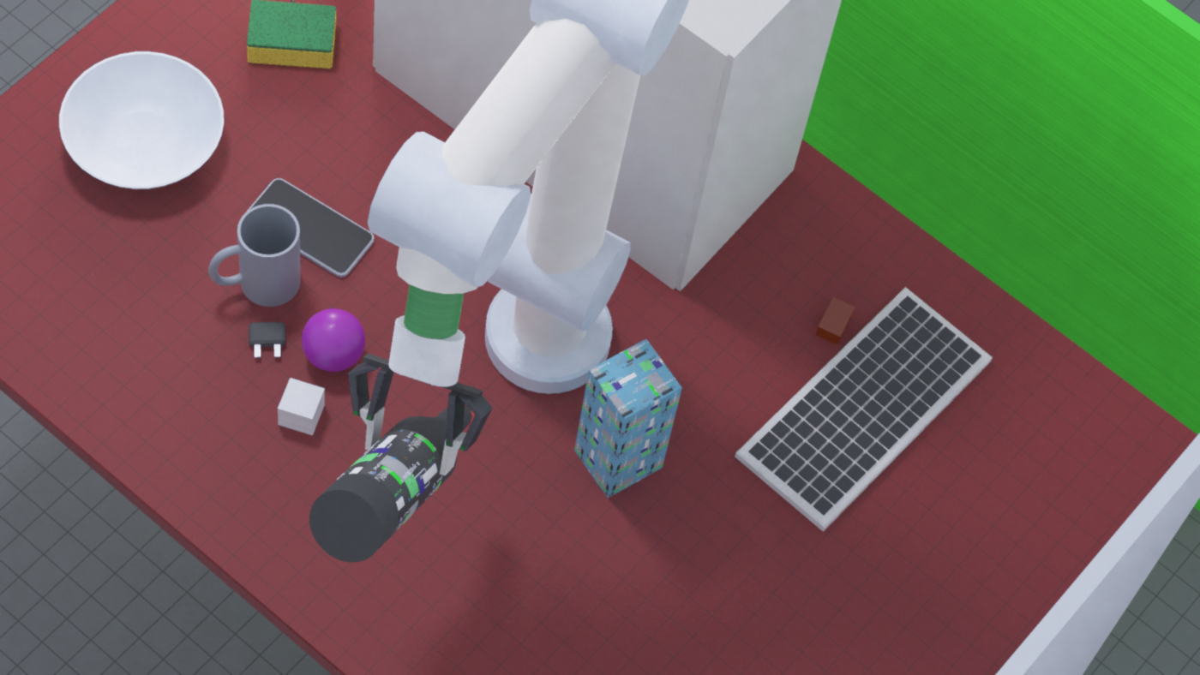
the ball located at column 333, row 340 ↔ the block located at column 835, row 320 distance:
2 ft
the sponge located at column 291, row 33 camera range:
11 ft
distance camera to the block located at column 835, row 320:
10 ft
